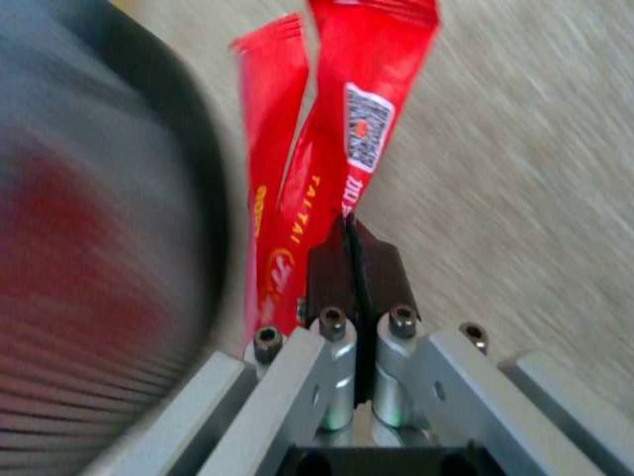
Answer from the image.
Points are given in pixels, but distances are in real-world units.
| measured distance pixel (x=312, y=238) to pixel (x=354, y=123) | 4 centimeters |
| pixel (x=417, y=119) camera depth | 22 centimeters |
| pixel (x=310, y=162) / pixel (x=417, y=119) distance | 11 centimeters |
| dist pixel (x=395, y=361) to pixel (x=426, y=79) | 17 centimeters |
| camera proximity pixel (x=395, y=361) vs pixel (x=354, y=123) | pixel (x=395, y=361) |
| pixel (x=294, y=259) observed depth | 15 centimeters |
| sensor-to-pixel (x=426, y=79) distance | 21 centimeters |
